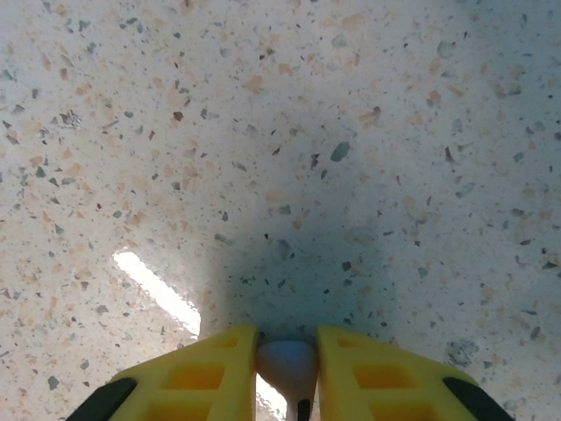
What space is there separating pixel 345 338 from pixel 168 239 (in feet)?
0.169

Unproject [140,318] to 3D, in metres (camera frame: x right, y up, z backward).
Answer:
(-0.039, -0.029, -0.095)

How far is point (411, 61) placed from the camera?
0.081 m

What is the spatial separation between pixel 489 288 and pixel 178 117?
9.2cm

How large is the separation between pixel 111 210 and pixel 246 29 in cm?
5.7

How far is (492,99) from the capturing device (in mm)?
82

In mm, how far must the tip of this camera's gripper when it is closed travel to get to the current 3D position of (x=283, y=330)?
3

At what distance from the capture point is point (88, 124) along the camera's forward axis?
8.7cm

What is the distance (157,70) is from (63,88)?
2.5 cm

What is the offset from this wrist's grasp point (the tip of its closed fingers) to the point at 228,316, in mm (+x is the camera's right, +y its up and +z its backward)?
(-16, 7, -1)

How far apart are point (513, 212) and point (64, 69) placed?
118 mm

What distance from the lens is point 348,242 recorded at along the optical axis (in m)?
0.089

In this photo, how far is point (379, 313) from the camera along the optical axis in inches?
3.62

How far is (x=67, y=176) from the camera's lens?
8.9 centimetres

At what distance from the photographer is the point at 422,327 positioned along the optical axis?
0.302 feet

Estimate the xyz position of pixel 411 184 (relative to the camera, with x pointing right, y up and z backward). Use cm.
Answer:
(3.2, 0.7, -8.6)

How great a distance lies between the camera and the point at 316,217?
0.088 metres

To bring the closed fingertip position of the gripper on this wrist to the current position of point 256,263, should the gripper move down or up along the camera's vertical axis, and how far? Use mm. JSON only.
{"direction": "up", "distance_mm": 22}

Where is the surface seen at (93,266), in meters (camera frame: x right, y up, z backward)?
(-0.051, -0.014, -0.093)

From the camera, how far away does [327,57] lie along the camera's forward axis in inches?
3.21

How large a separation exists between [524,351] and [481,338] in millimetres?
12

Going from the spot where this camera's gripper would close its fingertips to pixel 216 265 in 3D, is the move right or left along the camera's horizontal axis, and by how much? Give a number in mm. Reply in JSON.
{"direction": "left", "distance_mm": 19}
